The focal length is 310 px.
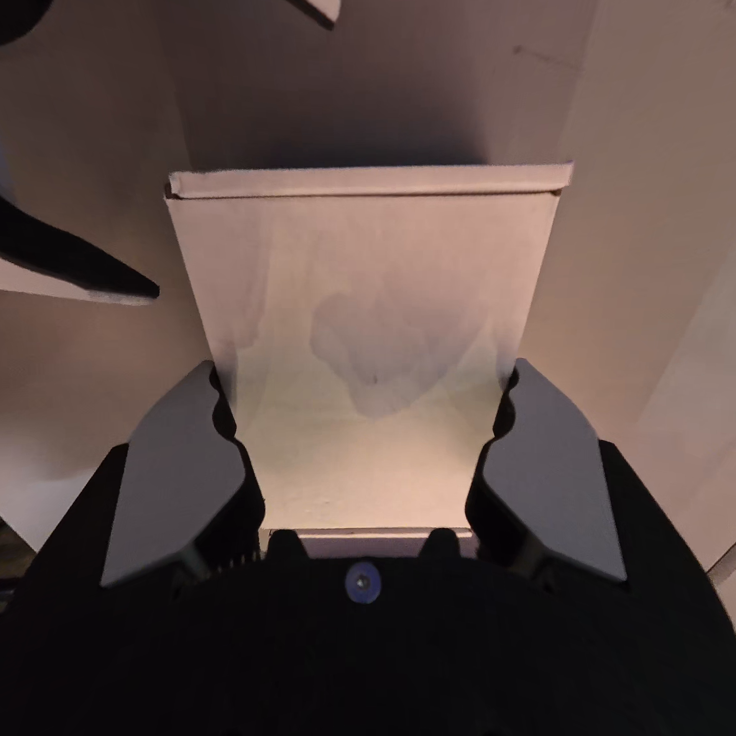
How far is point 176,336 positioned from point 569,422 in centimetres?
17.5

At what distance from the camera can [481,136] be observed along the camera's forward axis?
0.118 metres

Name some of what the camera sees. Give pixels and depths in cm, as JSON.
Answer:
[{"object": "box", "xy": [366, 278], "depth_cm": 9.2}]

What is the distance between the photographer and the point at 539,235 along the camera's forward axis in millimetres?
86

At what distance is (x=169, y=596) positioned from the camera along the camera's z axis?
0.052 metres

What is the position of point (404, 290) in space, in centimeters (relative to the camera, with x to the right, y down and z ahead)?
(1.1, -2.4, 9.4)

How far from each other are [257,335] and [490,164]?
0.112 meters

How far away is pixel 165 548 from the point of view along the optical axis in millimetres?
59

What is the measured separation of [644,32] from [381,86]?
89mm

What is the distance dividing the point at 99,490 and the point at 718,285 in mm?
250

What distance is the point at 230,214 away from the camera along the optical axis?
0.083 meters

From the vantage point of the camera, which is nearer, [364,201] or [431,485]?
[364,201]

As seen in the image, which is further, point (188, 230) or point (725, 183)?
point (725, 183)

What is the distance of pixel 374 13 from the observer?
4.01 inches

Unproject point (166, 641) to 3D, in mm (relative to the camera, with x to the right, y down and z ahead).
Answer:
(-29, 39, 44)

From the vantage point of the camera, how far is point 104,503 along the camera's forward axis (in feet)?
0.219

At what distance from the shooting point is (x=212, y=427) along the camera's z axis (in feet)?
0.284

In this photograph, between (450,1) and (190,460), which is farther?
(450,1)
